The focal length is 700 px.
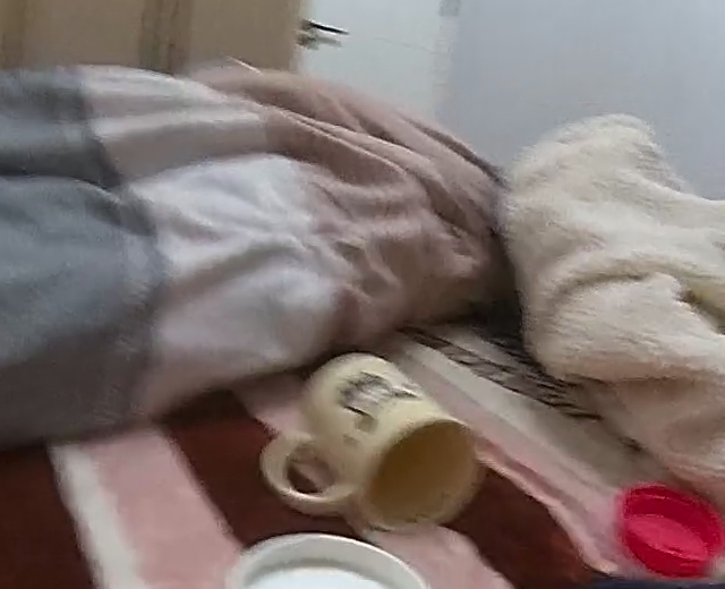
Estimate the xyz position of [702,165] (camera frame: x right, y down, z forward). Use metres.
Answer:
(1.101, -0.468, 2.063)

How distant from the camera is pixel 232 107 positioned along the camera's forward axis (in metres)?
0.652

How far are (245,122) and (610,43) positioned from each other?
2.161 meters

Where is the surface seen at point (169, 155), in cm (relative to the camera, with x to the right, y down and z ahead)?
(-16.8, -13.0, 60.4)

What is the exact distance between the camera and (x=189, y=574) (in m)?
0.326

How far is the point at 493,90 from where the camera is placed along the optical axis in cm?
291.6

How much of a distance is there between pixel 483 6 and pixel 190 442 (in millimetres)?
2923

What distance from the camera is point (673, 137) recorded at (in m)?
2.148

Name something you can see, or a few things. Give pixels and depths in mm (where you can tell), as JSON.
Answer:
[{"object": "cream mug", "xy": [381, 444], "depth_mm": 379}, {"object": "red lid", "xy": [670, 528]}, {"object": "cream towel", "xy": [679, 291], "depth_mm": 532}]

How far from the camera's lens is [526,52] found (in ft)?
8.927

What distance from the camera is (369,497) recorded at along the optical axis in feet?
1.310

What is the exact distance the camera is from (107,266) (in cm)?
45.0

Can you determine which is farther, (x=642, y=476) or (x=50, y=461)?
(x=642, y=476)

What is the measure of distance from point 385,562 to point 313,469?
25.9 centimetres

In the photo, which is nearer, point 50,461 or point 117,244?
point 50,461

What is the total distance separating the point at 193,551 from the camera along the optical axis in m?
0.344

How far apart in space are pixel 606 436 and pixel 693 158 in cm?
184.3

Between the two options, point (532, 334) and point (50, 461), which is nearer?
point (50, 461)
